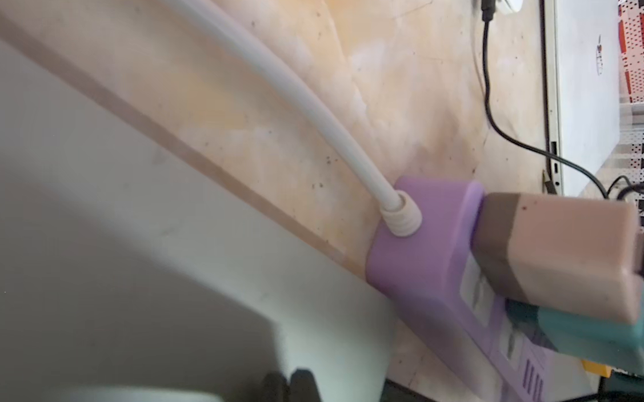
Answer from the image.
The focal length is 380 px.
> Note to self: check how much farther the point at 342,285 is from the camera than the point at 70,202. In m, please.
~0.060 m
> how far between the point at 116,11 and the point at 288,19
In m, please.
~0.053 m
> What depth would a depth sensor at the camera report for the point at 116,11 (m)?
~0.076 m
